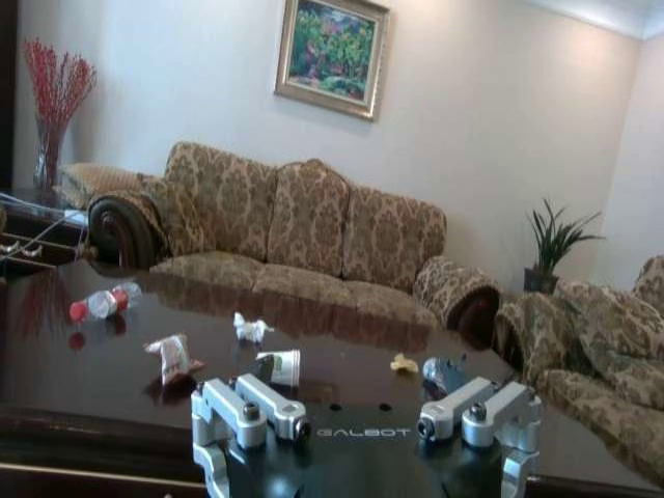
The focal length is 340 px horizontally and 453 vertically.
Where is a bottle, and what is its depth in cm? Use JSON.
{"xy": [105, 303], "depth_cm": 90.2}
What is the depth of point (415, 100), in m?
2.851
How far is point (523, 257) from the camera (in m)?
3.084
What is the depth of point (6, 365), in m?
0.666
